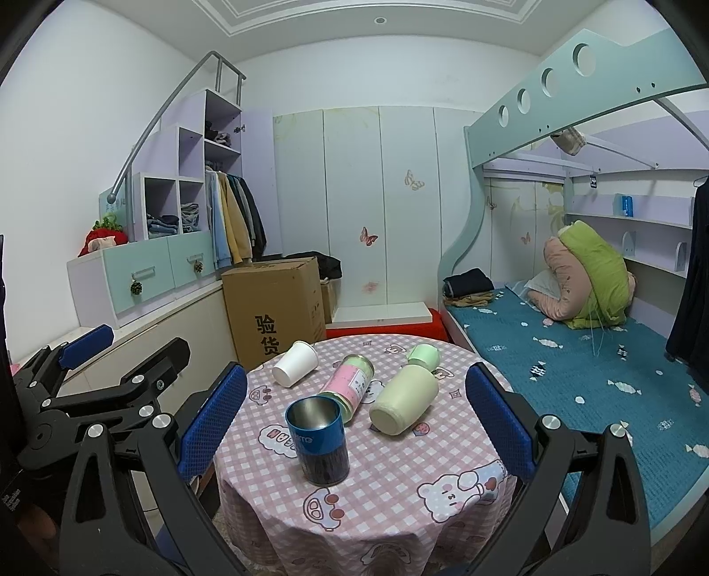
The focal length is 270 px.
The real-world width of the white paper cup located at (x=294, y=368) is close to 6.4 centimetres.
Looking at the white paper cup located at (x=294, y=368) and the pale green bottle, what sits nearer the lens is the pale green bottle.
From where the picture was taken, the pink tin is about 41.8 centimetres away.
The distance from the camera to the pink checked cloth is 31.0 centimetres.
